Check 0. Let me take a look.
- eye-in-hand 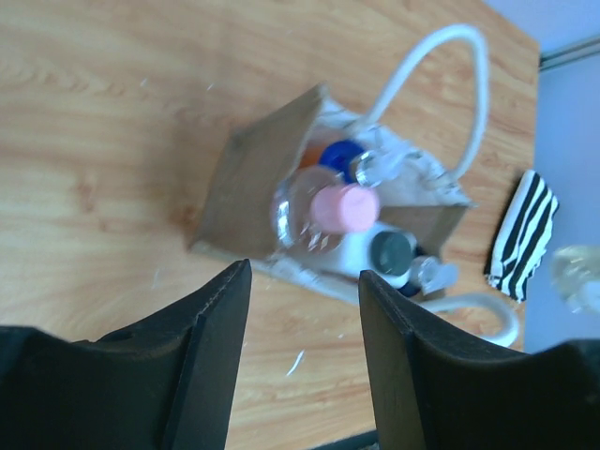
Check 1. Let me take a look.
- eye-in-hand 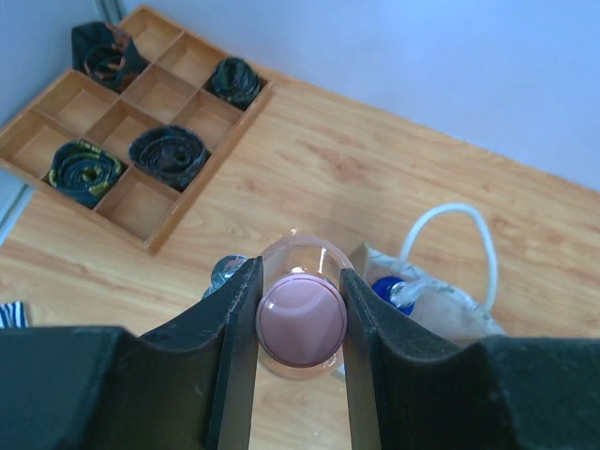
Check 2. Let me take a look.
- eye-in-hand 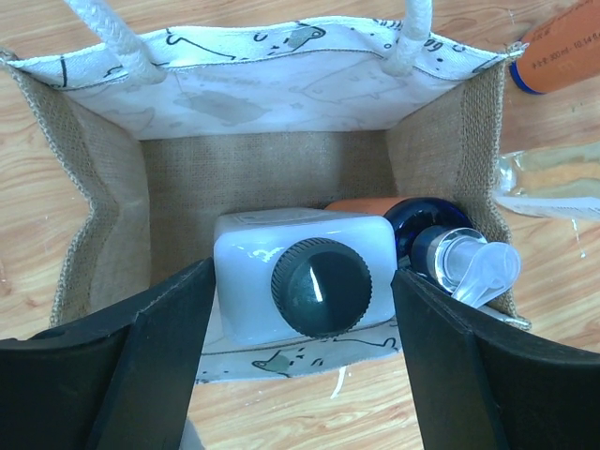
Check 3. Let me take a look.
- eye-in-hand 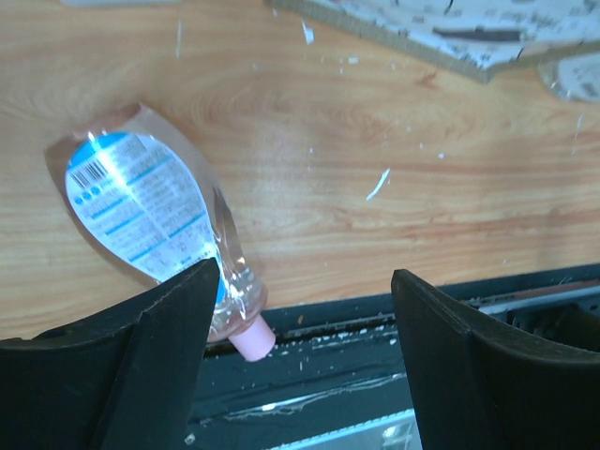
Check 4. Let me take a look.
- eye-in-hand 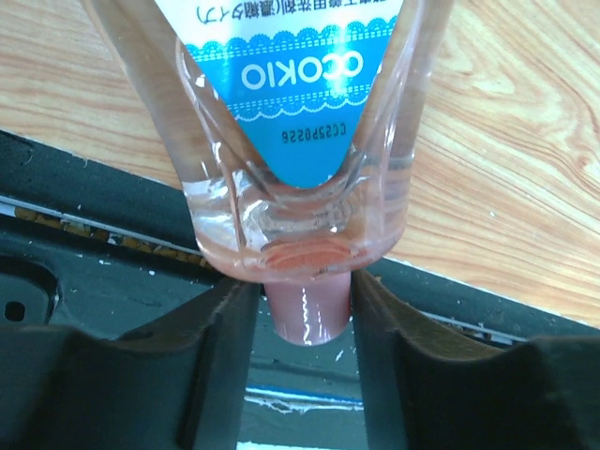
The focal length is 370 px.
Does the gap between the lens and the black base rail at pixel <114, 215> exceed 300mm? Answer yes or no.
no
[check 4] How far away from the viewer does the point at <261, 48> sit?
68mm
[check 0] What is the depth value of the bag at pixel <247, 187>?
300mm
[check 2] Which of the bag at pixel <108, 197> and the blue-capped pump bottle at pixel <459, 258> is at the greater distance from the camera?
the bag
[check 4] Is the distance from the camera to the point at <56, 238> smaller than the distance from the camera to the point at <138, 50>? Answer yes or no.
no
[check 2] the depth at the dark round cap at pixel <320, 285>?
131mm
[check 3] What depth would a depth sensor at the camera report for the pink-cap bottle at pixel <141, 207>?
216mm
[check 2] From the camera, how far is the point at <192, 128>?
265mm
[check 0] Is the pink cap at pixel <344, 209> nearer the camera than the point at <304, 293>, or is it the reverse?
the pink cap at pixel <344, 209>
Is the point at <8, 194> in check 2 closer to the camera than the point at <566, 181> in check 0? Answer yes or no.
yes
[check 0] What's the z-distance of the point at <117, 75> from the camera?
330mm
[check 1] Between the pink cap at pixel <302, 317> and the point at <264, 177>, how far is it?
506mm
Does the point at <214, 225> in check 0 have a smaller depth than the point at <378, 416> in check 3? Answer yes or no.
yes
